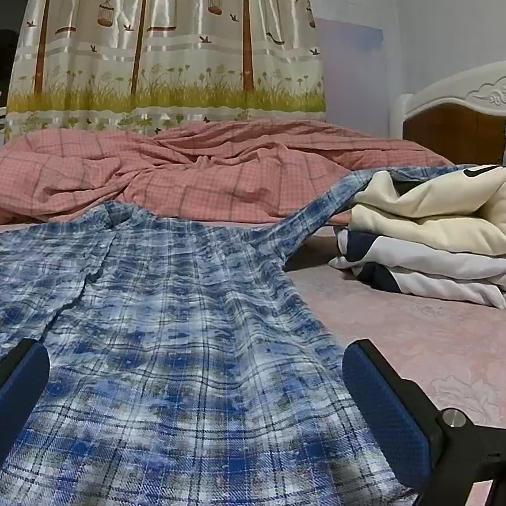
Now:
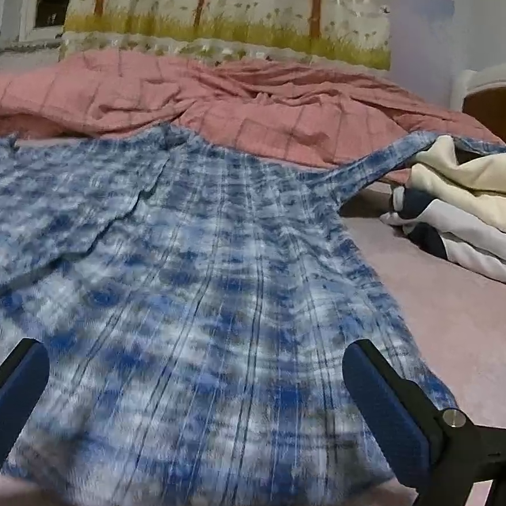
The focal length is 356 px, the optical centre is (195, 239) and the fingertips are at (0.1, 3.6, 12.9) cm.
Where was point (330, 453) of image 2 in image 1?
out of view
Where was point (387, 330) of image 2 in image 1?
[332, 385]
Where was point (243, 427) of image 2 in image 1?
[194, 499]
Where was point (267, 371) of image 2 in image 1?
[216, 442]
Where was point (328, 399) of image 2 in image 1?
[277, 461]
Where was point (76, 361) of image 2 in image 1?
[33, 452]
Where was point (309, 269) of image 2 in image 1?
[254, 334]
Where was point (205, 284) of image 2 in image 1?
[151, 364]
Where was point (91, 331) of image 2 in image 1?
[45, 422]
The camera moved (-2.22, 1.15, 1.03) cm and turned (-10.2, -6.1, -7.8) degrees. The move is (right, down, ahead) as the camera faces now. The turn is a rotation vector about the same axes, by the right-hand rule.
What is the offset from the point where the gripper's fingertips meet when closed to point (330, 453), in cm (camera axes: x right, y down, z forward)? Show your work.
Match in image 1: out of view, so can't triangulate
Depth by eye: about 12.9 cm
Right of the camera: about 6.0 cm
Down from the camera: about 9.5 cm
From the fingertips = (right, down, depth) - fingertips = (6.0, 9.5, 12.9) - (0.1, 3.6, 12.9) = (5.9, 5.9, 0.0) cm
Would the fingertips close on that exact spot? no
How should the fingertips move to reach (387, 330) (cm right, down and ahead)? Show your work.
Match in image 1: (332, 385)
Lens distortion: too large to triangulate
Depth by eye: about 19.0 cm
Right of the camera: about 11.7 cm
Down from the camera: about 5.6 cm
From the fingertips = (right, down, depth) - fingertips = (11.7, 5.6, 19.0) - (0.1, 3.6, 12.9) = (11.6, 2.0, 6.1) cm
Would the fingertips close on that exact spot? no
